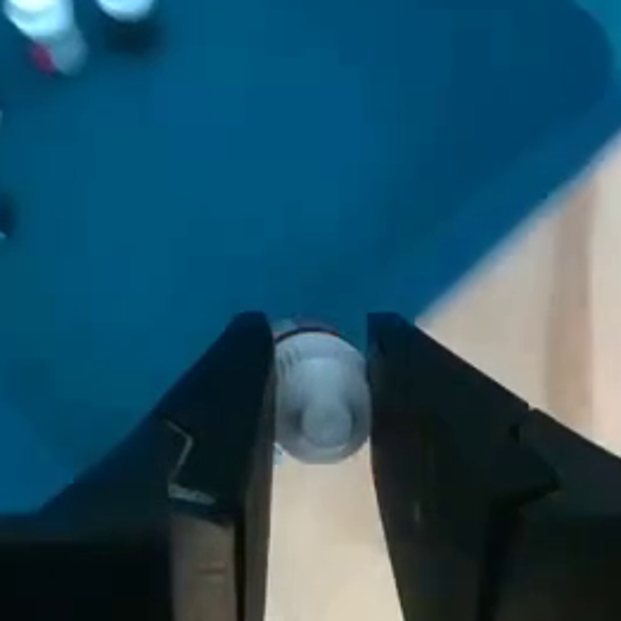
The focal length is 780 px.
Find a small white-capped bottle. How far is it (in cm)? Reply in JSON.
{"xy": [318, 389], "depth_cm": 10.0}
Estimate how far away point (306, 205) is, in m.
0.251
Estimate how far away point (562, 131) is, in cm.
26.0
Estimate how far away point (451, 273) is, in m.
0.241
